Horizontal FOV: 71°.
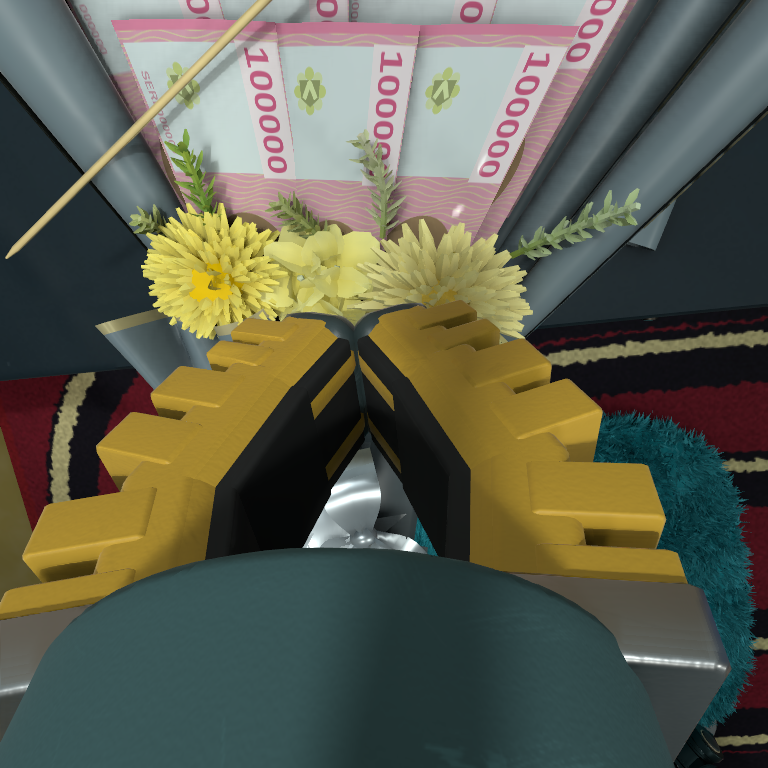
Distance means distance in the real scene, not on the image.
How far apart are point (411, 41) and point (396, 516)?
0.196 meters

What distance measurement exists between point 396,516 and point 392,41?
19.6 centimetres

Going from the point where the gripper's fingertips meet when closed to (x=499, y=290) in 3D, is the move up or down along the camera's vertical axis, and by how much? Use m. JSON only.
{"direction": "up", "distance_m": 0.037}

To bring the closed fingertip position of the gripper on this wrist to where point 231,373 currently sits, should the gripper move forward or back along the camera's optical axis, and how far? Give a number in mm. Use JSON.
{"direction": "back", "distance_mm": 20}

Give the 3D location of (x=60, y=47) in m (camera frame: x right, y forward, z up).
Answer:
(-0.110, 0.185, 0.115)

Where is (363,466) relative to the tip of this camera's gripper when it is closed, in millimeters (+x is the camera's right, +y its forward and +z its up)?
(-4, 120, -34)

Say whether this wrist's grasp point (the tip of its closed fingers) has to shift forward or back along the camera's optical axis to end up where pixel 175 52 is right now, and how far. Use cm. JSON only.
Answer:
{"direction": "forward", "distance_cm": 7.1}

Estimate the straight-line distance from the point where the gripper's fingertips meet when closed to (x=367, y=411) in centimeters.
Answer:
0.6

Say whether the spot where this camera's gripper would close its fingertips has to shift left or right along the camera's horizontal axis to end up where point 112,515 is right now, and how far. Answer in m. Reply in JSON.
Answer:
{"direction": "left", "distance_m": 0.032}

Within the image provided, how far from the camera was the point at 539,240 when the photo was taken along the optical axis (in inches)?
7.62

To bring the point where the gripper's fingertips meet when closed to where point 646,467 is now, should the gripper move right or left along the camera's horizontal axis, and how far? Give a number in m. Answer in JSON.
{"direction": "right", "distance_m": 0.040}

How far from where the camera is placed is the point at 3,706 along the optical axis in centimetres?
5.6

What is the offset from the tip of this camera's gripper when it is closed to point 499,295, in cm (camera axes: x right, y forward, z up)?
(4.8, 8.6, 3.5)

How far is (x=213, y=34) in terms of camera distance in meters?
0.185

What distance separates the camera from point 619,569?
6.0 centimetres

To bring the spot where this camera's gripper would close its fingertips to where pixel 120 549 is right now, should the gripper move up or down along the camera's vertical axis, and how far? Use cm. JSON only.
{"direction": "down", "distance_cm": 1.9}

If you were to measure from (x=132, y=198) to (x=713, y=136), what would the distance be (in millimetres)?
210

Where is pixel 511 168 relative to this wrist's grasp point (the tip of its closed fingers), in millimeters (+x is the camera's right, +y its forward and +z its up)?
(53, 88, 84)

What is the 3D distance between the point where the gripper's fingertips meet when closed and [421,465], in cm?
3.1

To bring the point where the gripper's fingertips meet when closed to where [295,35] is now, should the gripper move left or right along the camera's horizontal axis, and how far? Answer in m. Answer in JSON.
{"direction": "left", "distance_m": 0.025}
